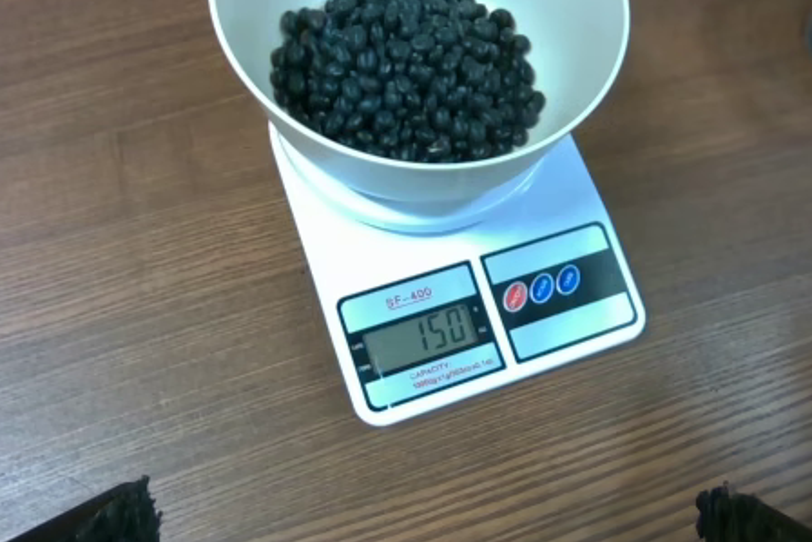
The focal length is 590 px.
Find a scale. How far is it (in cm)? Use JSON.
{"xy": [475, 290], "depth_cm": 28.6}
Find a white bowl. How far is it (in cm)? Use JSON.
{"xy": [573, 19], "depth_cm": 27.5}
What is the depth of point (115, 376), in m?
0.277
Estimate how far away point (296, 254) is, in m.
0.303
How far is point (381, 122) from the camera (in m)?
0.261
